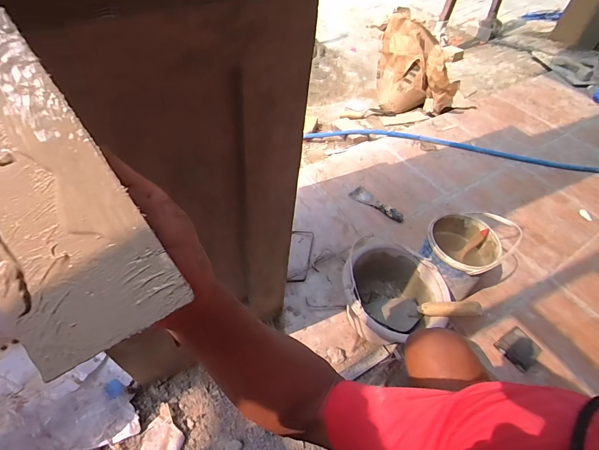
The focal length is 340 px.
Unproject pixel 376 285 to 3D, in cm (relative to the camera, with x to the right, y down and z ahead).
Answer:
(20.0, 15.6, 88.5)

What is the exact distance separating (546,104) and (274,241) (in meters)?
1.602

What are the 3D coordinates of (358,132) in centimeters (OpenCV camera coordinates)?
(23.9, -37.5, 139.3)

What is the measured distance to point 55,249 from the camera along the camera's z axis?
0.551 ft

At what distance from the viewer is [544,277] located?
970 millimetres

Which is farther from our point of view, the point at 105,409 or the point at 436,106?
the point at 436,106

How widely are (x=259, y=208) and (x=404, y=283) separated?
510 millimetres

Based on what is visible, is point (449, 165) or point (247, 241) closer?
point (247, 241)

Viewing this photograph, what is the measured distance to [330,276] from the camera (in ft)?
3.095

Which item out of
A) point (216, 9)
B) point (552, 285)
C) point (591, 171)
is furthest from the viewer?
point (591, 171)

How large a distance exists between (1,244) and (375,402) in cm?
30.9

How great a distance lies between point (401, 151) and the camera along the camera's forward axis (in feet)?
4.315

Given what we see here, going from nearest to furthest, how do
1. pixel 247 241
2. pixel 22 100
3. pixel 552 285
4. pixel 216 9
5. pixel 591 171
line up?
pixel 22 100, pixel 216 9, pixel 247 241, pixel 552 285, pixel 591 171

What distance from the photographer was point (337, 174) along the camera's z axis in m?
1.225

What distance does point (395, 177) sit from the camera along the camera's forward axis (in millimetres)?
1174

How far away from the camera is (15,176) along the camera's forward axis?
164 mm

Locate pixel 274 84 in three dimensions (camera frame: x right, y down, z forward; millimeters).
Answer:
(-28, -160, 391)

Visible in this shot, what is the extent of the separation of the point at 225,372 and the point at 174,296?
0.164 metres

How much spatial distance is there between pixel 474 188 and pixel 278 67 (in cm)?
104.9

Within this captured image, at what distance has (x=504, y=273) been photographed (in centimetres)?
102.7

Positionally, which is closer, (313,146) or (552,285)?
(552,285)

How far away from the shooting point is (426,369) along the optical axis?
50.0 cm

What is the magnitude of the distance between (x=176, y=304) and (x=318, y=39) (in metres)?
2.449
